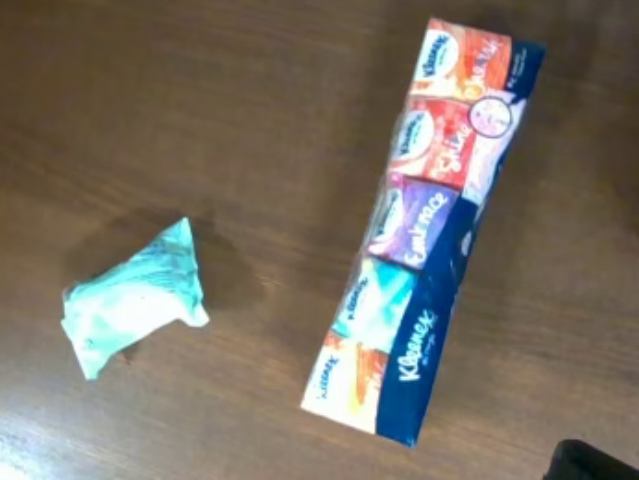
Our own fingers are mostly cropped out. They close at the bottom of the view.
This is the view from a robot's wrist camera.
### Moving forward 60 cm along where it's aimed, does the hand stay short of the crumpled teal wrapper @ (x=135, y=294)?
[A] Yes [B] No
[B]

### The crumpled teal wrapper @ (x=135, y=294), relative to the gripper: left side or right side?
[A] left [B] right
[A]

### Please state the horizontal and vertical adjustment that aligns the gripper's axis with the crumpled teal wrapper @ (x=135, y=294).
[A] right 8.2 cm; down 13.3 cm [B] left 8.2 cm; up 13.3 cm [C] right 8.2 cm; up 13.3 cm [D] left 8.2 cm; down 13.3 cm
[D]

